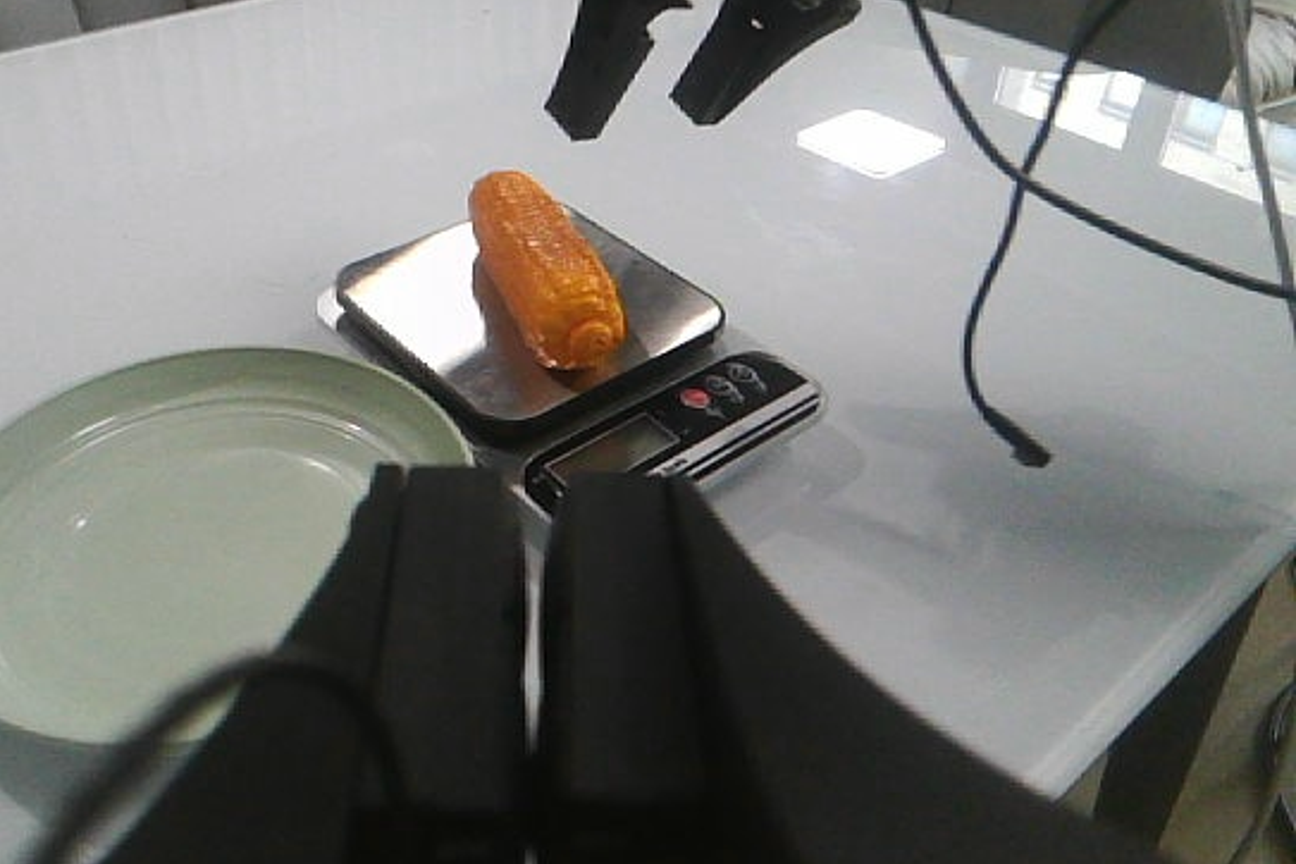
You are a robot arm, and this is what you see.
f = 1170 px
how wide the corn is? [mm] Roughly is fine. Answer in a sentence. In reality, the corn is 45mm wide.
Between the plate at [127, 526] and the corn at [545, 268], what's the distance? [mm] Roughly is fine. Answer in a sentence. The 3D distance between the plate and the corn comes to 188mm.
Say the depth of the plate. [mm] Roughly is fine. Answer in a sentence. The distance between the camera and the plate comes out to 441mm.
